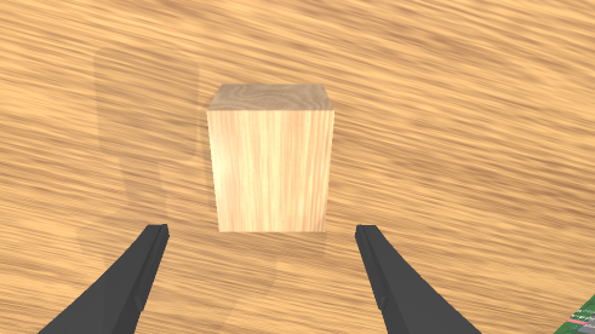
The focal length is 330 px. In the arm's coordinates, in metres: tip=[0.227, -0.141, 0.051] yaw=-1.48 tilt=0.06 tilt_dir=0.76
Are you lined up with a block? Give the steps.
Block: at (270, 156)
Going straight down, the gripper lands at: (265, 190)
Offset right in the picture ≈ 0.003 m
Offset up in the picture ≈ 0.017 m
Picture right, in the arm's axes = (cos(yaw), sin(yaw)) = (cos(-1.48), sin(-1.48)) = (0.091, -0.996)
Picture up, in the arm's axes = (-sin(yaw), cos(yaw)) = (0.996, 0.091)
Move = offset right × picture right + offset up × picture up = 0.003 × (0.091, -0.996) + 0.017 × (0.996, 0.091) = (0.017, -0.001) m
Target = tip + move = (0.227, -0.141) + (0.017, -0.001) = (0.244, -0.142) m
Length of the move = √(0.017² + (-0.001)²) = 0.017 m
Lined up (within 0.02 m)? 0.017 < 0.02, so yes
